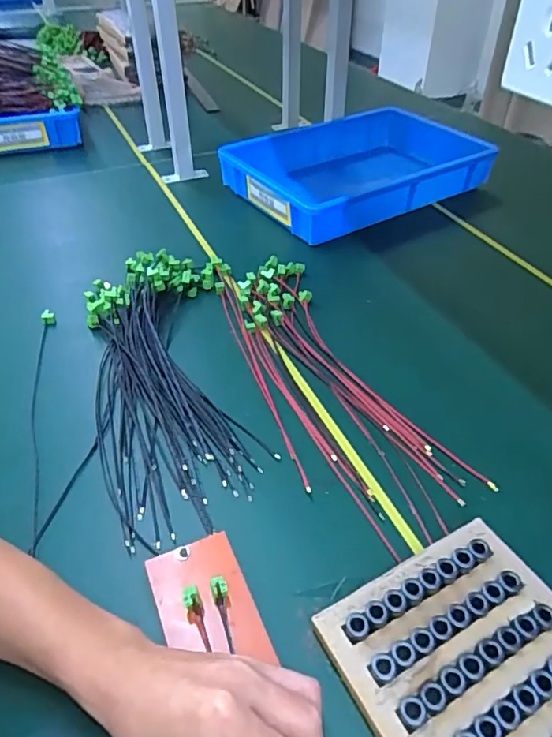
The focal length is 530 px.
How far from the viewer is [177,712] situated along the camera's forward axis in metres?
0.305

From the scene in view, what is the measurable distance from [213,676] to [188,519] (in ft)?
0.569

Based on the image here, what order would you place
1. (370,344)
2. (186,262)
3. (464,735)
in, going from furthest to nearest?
(186,262) > (370,344) > (464,735)

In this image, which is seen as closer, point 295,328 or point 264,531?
point 264,531

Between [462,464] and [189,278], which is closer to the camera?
[462,464]

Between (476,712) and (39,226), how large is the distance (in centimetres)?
107.4

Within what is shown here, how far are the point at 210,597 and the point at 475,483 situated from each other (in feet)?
0.897

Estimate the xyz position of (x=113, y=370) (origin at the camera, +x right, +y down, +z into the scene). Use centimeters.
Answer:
(-18.9, 0.2, 61.3)

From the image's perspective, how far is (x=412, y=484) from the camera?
52.1 centimetres

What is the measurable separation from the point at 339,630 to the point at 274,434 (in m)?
0.214

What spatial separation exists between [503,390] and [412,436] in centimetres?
12.5

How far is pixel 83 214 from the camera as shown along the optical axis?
105.2cm

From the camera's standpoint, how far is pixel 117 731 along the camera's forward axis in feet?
1.047

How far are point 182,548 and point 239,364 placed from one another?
0.252 meters

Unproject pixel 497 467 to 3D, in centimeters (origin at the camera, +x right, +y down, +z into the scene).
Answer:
(22.3, 9.9, 53.0)

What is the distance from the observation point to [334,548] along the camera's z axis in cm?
46.0

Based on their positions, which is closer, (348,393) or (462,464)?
(462,464)

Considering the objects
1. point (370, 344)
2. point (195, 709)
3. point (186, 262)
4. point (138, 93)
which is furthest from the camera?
point (138, 93)

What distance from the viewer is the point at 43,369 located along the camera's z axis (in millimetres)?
680

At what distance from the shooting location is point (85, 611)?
1.239 ft

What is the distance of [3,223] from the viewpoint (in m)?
1.062

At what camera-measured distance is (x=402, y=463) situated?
0.537 metres

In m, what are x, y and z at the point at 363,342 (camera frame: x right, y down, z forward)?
(0.114, -0.034, 0.687)
